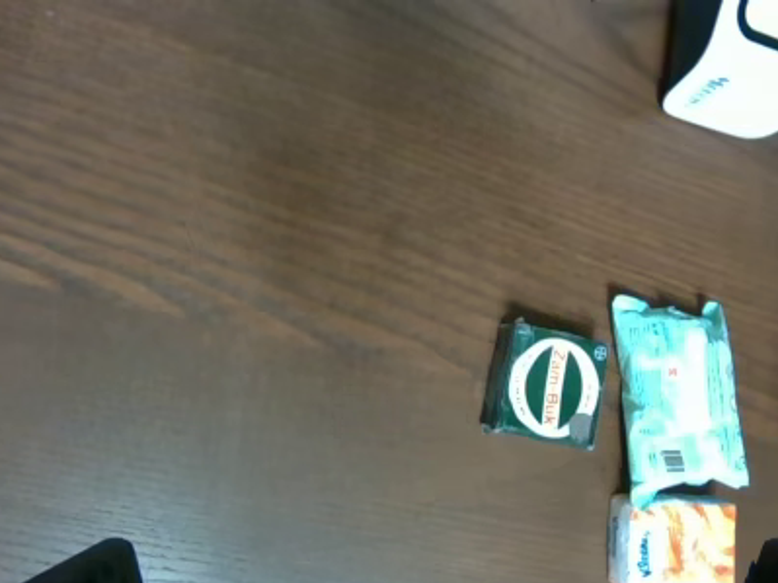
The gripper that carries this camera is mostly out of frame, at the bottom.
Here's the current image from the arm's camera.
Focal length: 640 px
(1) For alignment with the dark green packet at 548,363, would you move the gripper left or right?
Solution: Hmm, right.
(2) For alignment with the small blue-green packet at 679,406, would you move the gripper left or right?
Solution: Hmm, right.
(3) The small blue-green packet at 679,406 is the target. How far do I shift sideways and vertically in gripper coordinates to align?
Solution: Go 141 millimetres to the right and 121 millimetres down.
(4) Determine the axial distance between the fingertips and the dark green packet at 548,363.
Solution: About 248 millimetres.
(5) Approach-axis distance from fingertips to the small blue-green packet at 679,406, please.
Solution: That'd be 251 millimetres.
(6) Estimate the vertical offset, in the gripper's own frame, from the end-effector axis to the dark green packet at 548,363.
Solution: In the gripper's frame, the vertical correction needed to align with the dark green packet at 548,363 is 91 millimetres down.
